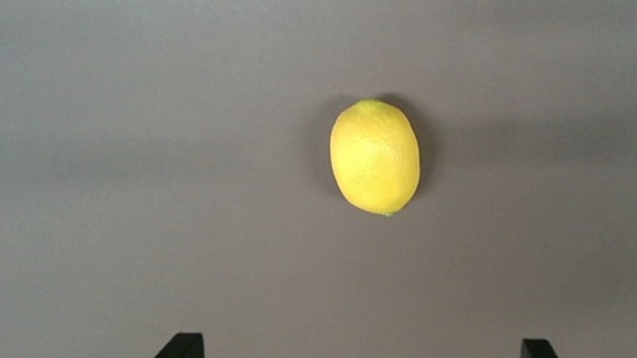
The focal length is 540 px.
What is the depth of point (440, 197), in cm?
43.2
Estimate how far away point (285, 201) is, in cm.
43.5
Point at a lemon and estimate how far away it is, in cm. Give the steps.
Location: (375, 154)
Edges: (375, 99), (375, 212)
Apparent span = 212 − 99 = 113 px
True span ≈ 8.0 cm
Depth = focal length × true span / apparent span = 540 × 8.0 / 113 = 38.2 cm
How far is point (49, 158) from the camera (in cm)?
42.6
